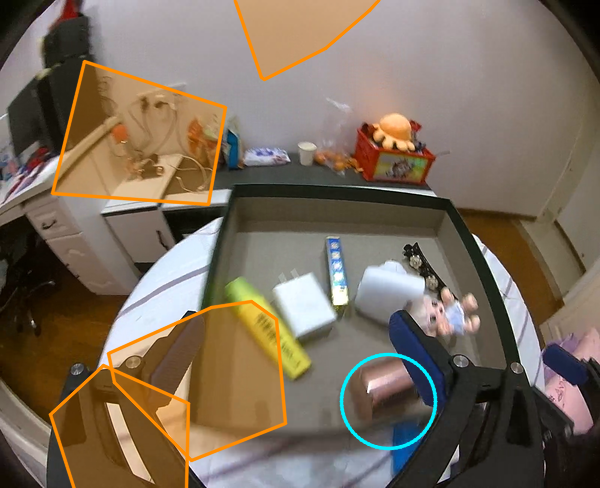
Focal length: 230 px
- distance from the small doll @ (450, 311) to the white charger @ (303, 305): 14 centimetres.
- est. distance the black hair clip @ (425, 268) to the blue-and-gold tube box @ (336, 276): 11 centimetres.
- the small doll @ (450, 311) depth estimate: 17 centimetres.
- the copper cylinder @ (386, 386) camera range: 13 centimetres.
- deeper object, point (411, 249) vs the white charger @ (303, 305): Point (411, 249).
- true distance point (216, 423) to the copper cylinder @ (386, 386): 14 centimetres.
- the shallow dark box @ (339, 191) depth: 26 centimetres.
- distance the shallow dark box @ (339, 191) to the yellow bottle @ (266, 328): 17 centimetres.
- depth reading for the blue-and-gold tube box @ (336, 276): 22 centimetres.
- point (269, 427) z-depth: 14 centimetres.
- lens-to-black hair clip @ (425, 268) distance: 24 centimetres.
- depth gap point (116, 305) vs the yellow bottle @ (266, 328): 72 centimetres.
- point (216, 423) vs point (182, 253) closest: Point (216, 423).
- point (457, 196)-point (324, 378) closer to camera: Point (324, 378).
